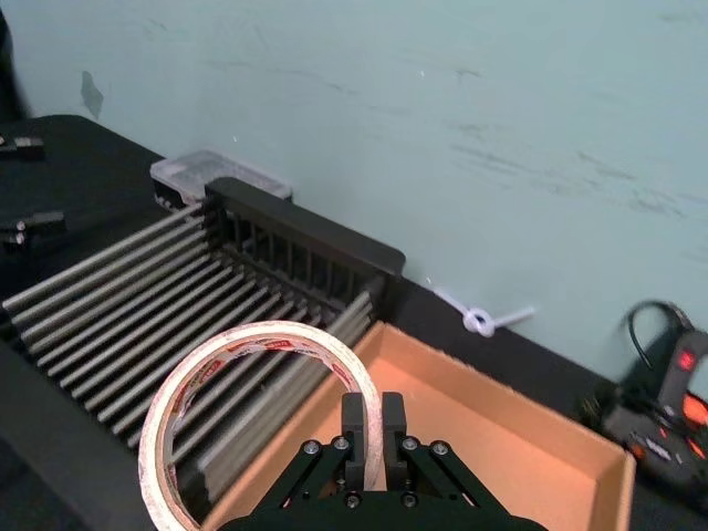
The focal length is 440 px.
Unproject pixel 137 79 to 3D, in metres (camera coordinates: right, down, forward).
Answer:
(-0.313, -0.276, 0.616)

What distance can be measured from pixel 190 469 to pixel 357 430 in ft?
0.369

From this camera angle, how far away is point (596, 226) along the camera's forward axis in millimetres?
333

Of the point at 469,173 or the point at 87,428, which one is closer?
the point at 87,428

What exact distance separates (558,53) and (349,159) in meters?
0.217

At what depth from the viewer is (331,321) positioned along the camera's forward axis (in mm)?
399

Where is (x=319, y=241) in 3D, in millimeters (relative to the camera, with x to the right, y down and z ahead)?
(-32, -26, 375)

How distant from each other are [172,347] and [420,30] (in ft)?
1.081

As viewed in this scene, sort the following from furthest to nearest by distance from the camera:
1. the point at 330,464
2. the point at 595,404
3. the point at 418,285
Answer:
the point at 418,285 → the point at 595,404 → the point at 330,464

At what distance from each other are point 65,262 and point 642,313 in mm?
546

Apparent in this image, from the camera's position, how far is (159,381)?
343 mm

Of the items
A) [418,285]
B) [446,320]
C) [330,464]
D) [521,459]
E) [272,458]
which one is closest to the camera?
[330,464]

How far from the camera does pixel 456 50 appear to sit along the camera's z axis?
13.15 inches

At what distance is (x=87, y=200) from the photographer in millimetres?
549

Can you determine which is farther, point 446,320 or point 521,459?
point 446,320

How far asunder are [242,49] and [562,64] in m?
0.331

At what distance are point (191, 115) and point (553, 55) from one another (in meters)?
0.459

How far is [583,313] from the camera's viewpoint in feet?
1.229

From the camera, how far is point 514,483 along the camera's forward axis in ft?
1.012

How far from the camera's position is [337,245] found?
1.210 ft

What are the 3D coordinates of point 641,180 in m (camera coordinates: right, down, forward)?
(0.198, -0.064, 0.301)

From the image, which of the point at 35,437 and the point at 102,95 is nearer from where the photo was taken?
the point at 35,437

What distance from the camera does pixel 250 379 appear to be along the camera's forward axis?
1.135 ft
